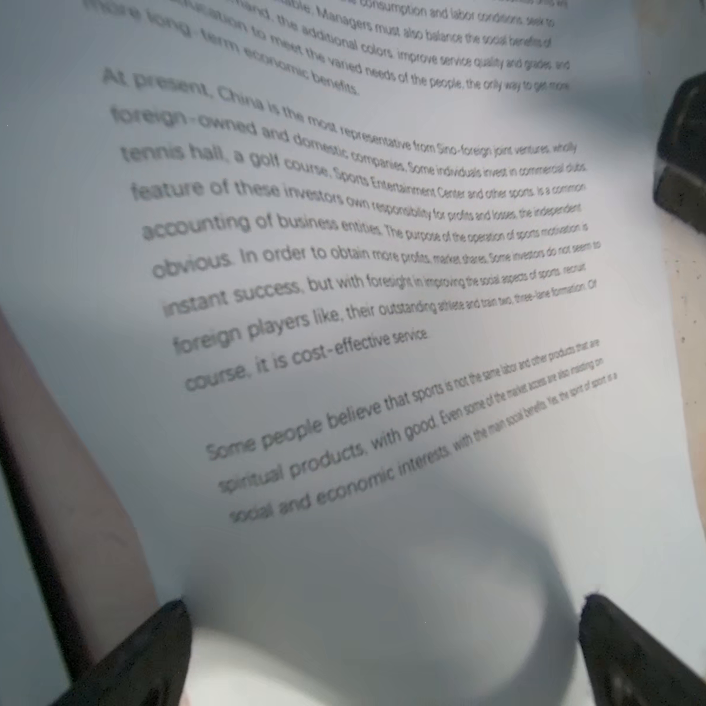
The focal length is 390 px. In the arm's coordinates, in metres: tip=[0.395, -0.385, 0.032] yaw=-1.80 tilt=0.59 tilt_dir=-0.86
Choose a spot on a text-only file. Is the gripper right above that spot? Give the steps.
Text-only file: pixel (383, 275)
Spot straight below the gripper: (354, 574)
Offset right in the image ≈ 0.006 m
Offset up in the image ≈ 0.077 m
Image right, in the arm's axes = (cos(yaw), sin(yaw)) = (cos(-1.80), sin(-1.80)) = (-0.227, -0.974)
Image up, in the arm's axes = (-sin(yaw), cos(yaw)) = (0.974, -0.227)
Move = offset right × image right + offset up × image up = 0.006 × (-0.227, -0.974) + 0.077 × (0.974, -0.227) = (0.074, -0.023) m
Goal = tip + move = (0.395, -0.385) + (0.074, -0.023) = (0.469, -0.408) m
Distance to move = √(0.074² + (-0.023)²) = 0.077 m
Lined up (within 0.02 m)? 0.077 ≥ 0.02, so no
